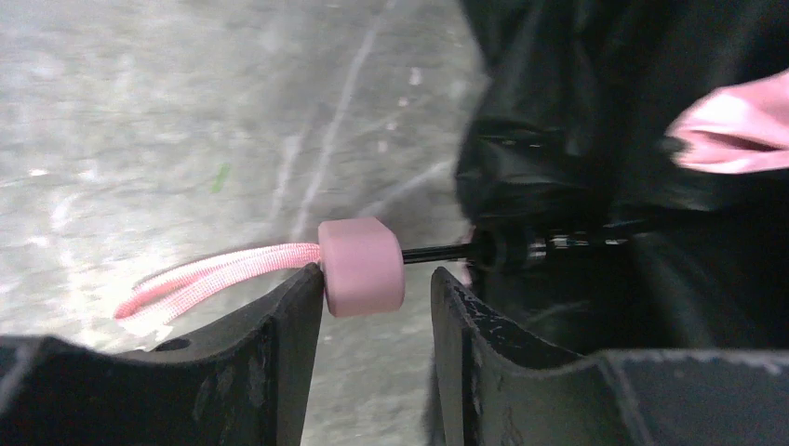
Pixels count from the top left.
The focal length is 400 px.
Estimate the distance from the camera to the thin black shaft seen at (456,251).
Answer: About 16.9cm.
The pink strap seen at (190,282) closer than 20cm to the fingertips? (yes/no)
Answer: yes
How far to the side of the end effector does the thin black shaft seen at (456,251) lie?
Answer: About 3.2cm to the right.
